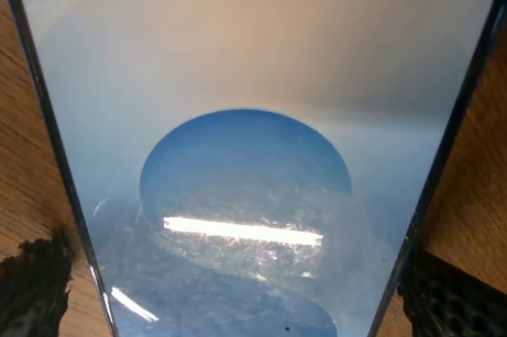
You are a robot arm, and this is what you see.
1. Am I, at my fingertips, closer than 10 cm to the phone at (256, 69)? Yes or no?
Yes.
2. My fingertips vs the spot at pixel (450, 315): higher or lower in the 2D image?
Higher.
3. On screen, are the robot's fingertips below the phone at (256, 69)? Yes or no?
Yes.
